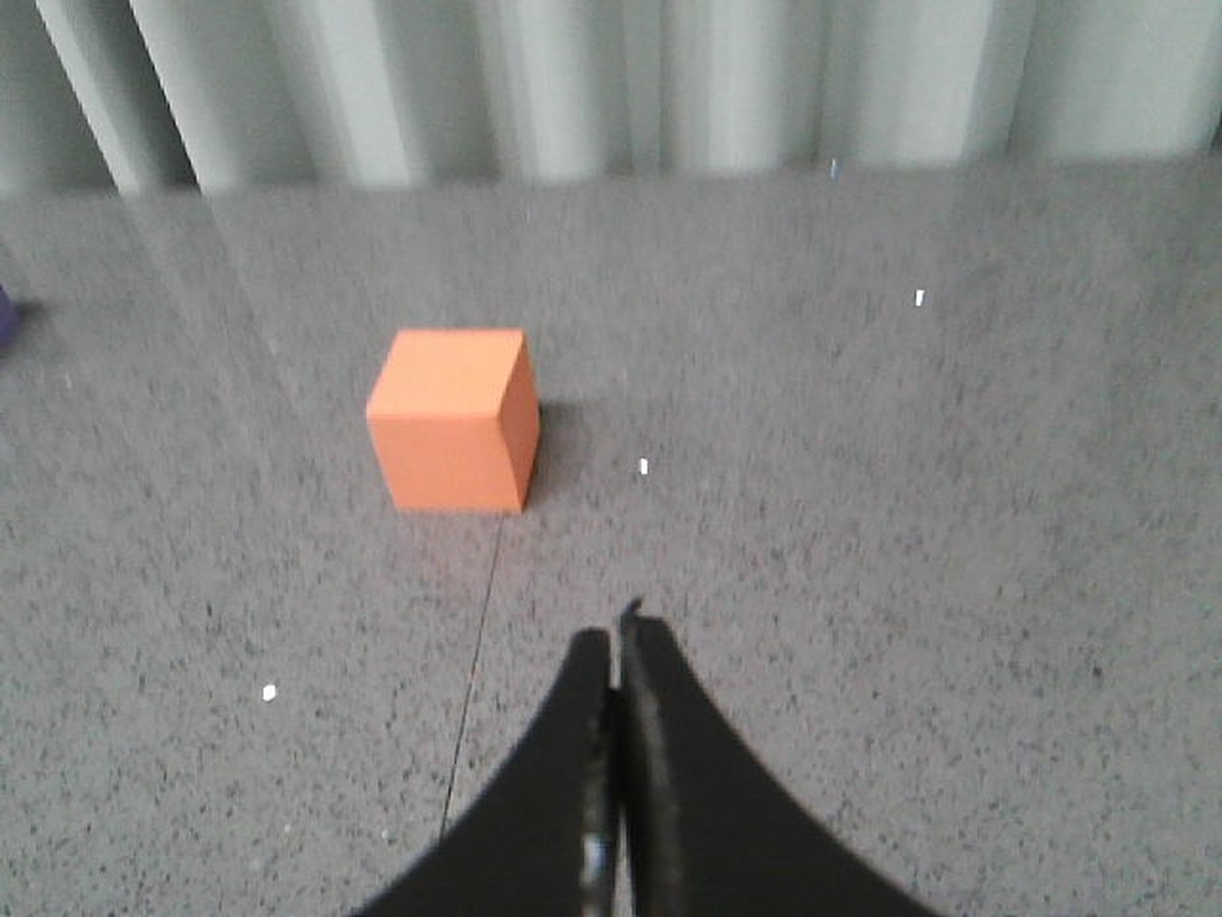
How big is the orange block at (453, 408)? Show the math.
Physical span ≈ 8.4 cm
Edge pixels: (453, 329), (453, 509)
Span in pixels = 509 − 329 = 180 px
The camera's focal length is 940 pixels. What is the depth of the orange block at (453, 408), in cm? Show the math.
Distance from the camera = focal length × physical span ÷ span in pixels = 940 × 8.4 ÷ 180 = 43.9 cm
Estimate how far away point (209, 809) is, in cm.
33.8
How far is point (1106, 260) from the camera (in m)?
0.554
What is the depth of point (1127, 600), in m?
0.379
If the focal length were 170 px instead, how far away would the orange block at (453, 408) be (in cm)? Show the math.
Distance from the camera = focal length × physical span ÷ span in pixels = 170 × 8.4 ÷ 180 = 7.9 cm
